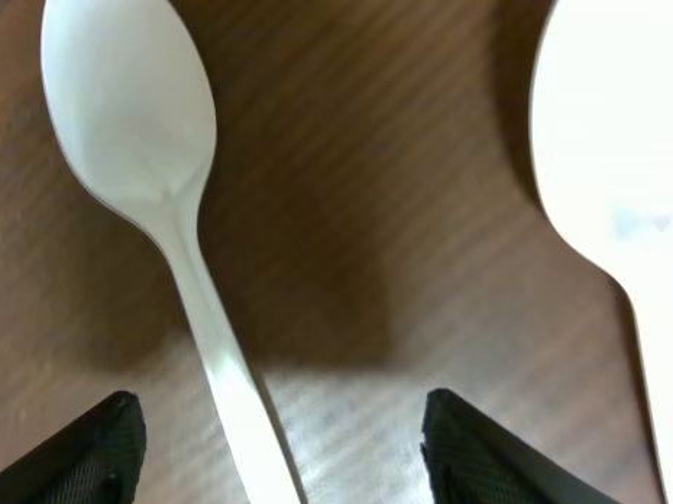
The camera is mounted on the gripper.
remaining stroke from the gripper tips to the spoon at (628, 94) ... 34mm
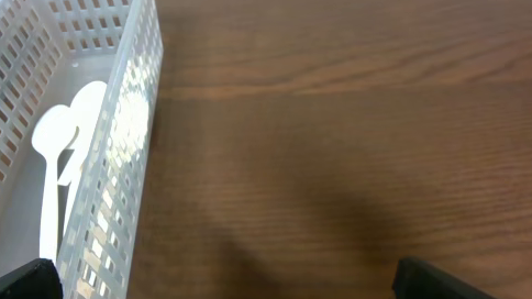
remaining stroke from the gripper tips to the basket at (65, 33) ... 293mm
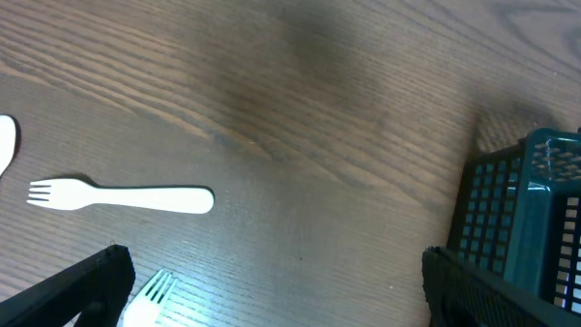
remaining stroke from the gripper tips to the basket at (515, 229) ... 119mm
